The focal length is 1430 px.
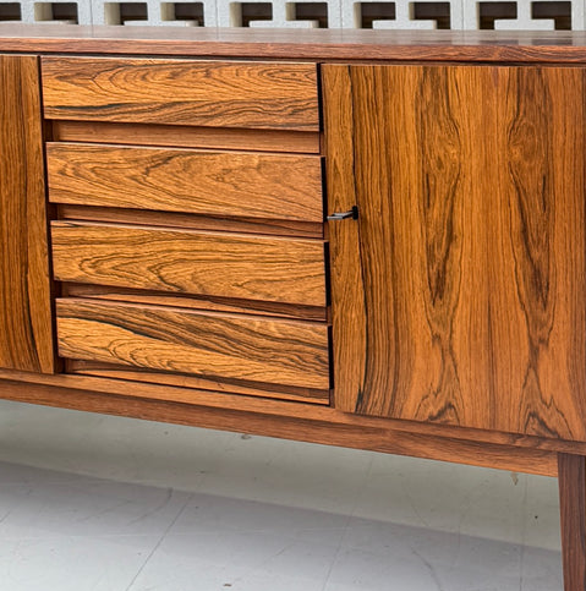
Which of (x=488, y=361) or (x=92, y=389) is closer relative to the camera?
(x=488, y=361)

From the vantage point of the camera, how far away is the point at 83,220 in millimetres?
2300

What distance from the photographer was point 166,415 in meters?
2.30

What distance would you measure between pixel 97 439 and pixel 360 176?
56.7 inches

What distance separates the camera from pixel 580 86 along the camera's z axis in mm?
1846

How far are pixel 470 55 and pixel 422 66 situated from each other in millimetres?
72

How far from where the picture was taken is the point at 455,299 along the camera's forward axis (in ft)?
6.60

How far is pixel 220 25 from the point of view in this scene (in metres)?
3.85

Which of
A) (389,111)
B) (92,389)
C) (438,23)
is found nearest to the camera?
(389,111)

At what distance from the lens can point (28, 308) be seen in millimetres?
2366

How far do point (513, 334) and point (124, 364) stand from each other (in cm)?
67

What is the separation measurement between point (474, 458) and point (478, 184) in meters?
0.40

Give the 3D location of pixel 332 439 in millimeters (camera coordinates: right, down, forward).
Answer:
(60, 219, 2177)

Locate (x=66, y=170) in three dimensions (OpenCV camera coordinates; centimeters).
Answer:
(-36, -20, 228)

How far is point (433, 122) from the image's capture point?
1.97 m

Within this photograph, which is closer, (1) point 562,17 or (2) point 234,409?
(2) point 234,409

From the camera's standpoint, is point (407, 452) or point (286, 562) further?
point (286, 562)

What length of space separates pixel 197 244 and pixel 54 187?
0.28 metres

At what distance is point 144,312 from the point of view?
7.42ft

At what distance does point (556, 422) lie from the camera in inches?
77.2

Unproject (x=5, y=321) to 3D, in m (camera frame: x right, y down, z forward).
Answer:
(-0.48, 0.04, 2.39)

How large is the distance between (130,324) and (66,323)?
4.9 inches

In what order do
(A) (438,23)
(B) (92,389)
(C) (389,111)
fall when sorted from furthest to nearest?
(A) (438,23), (B) (92,389), (C) (389,111)
